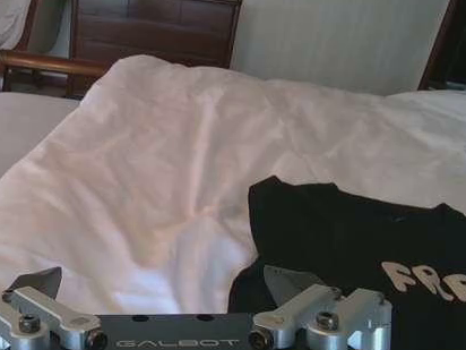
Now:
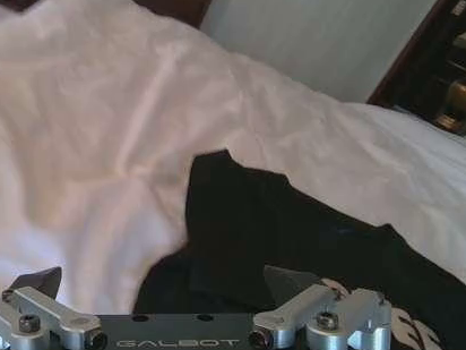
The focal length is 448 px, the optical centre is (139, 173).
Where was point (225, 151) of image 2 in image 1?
[273, 176]
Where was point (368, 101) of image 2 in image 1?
[418, 85]
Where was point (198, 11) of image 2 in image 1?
[225, 49]
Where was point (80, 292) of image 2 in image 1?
[187, 308]
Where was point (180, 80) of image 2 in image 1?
[223, 123]
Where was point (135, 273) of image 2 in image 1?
[223, 286]
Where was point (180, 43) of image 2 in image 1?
[215, 88]
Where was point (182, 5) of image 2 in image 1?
[209, 46]
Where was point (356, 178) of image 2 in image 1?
[407, 168]
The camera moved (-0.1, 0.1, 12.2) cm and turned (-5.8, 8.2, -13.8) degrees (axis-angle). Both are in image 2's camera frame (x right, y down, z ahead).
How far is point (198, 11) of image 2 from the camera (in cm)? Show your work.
In image 1: (225, 49)
Lens distortion: small
Corrected for the turn = (225, 49) rotated by (5.8, -8.2, 13.8) degrees = (195, 19)
Shift in y = 19 - 11 = 8 px, too small to triangulate
Depth by eye ≈ 293.0 cm
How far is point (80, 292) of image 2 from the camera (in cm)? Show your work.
In image 1: (187, 308)
Lens distortion: small
Corrected for the turn = (187, 308) rotated by (5.8, -8.2, 13.8) degrees = (96, 260)
Shift in y = 260 - 292 = -32 px
Pixels from centre = 260 - 173 = 87 px
Depth = (focal length × move down - pixels from centre × move ahead) / shift = (448 × 0.1 - 87 × 12.2) / (-32) = (44.8 - 1061.4) / (-32) = -1016.6 / (-32) = 31.8 cm
